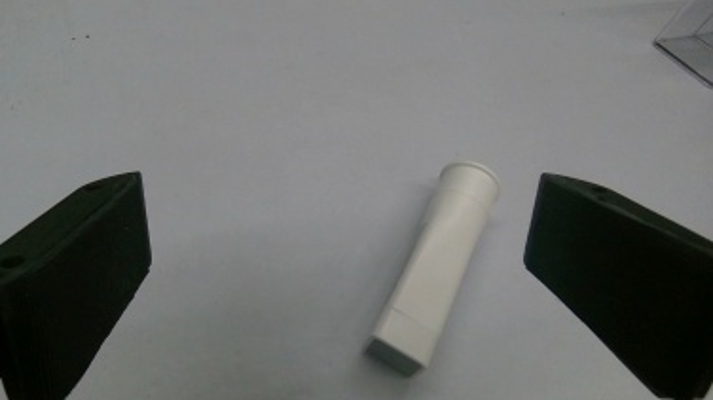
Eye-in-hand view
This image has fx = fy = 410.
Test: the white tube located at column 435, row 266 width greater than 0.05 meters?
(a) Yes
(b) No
(b)

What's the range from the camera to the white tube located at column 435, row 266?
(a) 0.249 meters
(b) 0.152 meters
(b)

